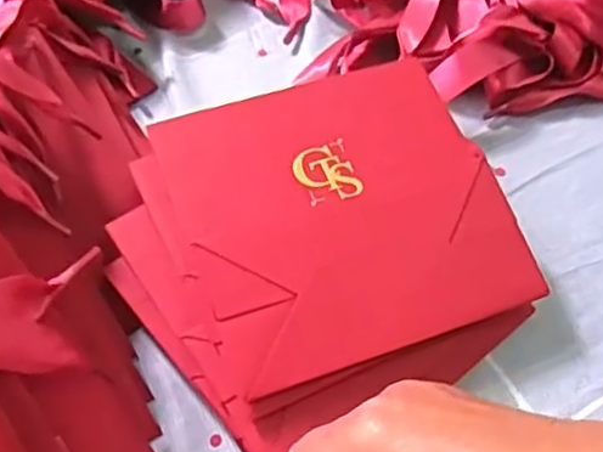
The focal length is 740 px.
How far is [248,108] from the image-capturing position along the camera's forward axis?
1.202 ft

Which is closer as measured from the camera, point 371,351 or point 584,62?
point 371,351

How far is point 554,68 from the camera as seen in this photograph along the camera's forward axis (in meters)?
0.419

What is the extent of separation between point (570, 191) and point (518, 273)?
0.284 feet

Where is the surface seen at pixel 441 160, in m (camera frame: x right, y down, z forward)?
(0.065, -0.030, 0.339)

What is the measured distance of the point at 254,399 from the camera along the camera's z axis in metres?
0.286

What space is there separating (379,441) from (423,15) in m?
0.279

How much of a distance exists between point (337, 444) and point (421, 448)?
0.102ft

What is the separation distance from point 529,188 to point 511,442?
0.609 feet

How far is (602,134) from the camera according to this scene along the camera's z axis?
1.316ft

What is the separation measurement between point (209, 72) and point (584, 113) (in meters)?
0.220

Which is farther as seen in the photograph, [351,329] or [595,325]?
[595,325]

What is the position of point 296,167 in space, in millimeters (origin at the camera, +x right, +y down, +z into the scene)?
(-2, -27, 339)

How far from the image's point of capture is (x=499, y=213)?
1.067 feet

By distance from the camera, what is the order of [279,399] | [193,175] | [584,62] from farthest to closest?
[584,62] → [193,175] → [279,399]

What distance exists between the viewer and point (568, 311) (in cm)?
33.7

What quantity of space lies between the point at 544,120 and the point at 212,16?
0.219 metres

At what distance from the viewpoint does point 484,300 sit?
311mm

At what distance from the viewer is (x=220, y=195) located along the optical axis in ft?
1.063

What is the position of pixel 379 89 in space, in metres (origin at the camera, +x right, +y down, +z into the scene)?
(0.039, -0.067, 0.366)

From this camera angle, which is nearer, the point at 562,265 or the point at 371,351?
the point at 371,351

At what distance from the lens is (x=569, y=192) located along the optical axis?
0.377m

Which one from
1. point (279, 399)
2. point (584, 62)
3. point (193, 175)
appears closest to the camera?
point (279, 399)
